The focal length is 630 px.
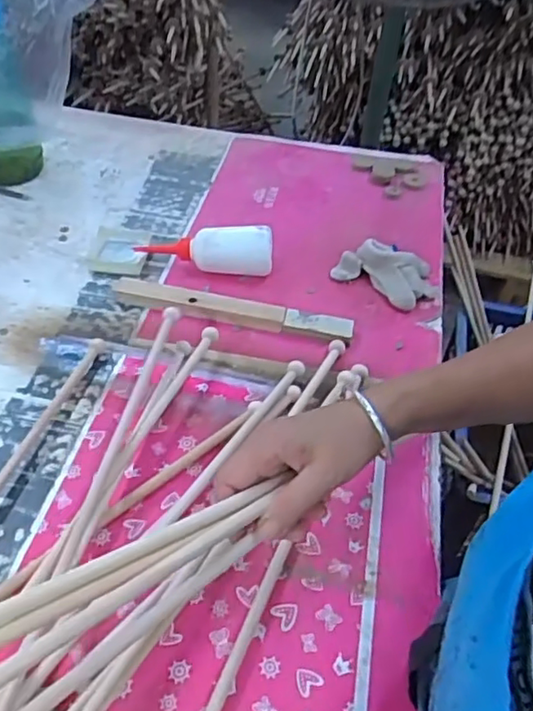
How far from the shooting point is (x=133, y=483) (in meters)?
0.586

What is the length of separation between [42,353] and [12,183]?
0.353 meters

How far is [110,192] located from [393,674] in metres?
0.738

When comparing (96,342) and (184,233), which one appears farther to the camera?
(184,233)

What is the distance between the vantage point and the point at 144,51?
4.652 ft

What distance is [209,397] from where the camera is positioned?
26.40 inches

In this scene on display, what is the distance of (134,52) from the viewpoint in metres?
1.416

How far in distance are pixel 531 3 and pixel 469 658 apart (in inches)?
57.84

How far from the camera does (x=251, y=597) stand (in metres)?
0.522

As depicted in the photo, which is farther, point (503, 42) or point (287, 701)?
point (503, 42)

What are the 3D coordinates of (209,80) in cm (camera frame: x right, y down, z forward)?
(-15.1, -72.7, 168.1)

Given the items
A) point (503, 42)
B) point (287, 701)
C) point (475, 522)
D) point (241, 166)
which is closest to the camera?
point (287, 701)

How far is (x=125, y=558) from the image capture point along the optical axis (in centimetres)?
37.3

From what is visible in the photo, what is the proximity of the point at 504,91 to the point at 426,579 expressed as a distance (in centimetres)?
132.4

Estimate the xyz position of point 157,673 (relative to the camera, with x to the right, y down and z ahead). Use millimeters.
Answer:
(-83, 240, 475)

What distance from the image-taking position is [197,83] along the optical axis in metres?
1.597

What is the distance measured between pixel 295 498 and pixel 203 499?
0.563 ft

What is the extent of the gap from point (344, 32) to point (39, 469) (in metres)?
1.295

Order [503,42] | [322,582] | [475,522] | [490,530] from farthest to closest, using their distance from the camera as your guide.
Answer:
[503,42] > [475,522] > [322,582] > [490,530]

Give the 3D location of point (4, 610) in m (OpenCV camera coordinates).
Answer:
(-0.135, 0.131, 0.325)

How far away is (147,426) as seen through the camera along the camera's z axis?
0.635m

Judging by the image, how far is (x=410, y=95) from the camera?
1.537 metres

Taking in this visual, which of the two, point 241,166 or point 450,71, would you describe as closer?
point 241,166
